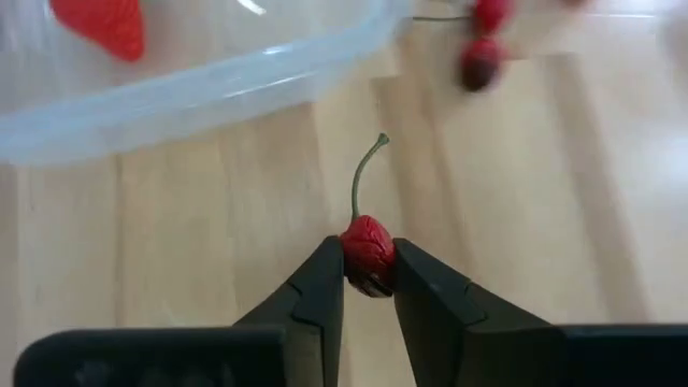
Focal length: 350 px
Prompt: Which of the surface at column 353, row 216 or the cherry at column 367, row 255 is the shorter distance from the camera?
Response: The cherry at column 367, row 255.

Prompt: Not the pixel distance, the real one: how far is the surface at column 140, row 312 from the cherry at column 367, row 255 in cm? Round it. Spell it out.
Response: Eleven centimetres.

Prompt: What is the true 3D distance from the surface at column 85, row 67 to the surface at column 302, row 314 in cm? Round it. Spell it out.
Response: Seventeen centimetres.

Prompt: Straight-line distance, the surface at column 20, row 266 to the surface at column 264, row 53 in cm? Round it. Spell it out.
Response: Fourteen centimetres.

Prompt: What's the as-the-crow-flies distance from the surface at column 654, row 312 to the surface at column 353, row 216 in cm? Round it. Spell it out.
Response: Fourteen centimetres.

Prompt: What's the camera depth reading for the surface at column 85, row 67 in cm? Round it. Spell it out.
Response: Sixteen centimetres.

Prompt: Would you say the surface at column 302, row 314 or the surface at column 654, row 312 is farther from the camera?
Response: The surface at column 654, row 312.

Prompt: From this vantage point, how far off is the surface at column 140, row 312 in cm? Round it. Spell it out.
Response: Fifteen centimetres.

